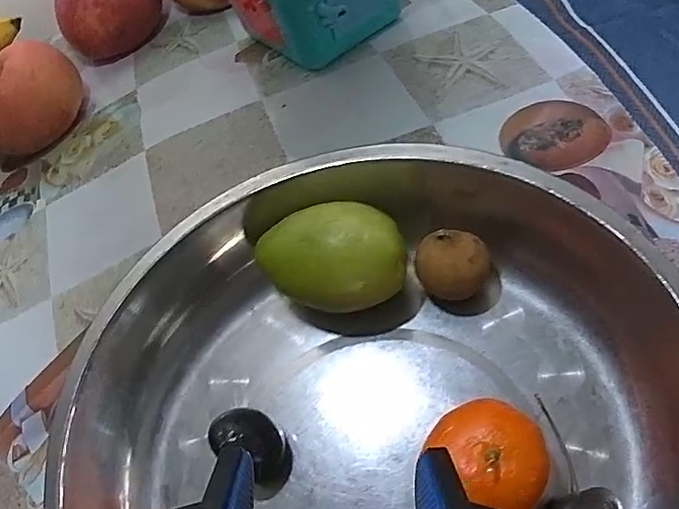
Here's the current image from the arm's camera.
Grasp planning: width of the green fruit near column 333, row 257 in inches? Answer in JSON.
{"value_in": 1.9}
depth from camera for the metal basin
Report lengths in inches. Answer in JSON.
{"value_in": 7.0}
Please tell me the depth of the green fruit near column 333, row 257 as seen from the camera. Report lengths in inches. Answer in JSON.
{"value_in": 7.1}
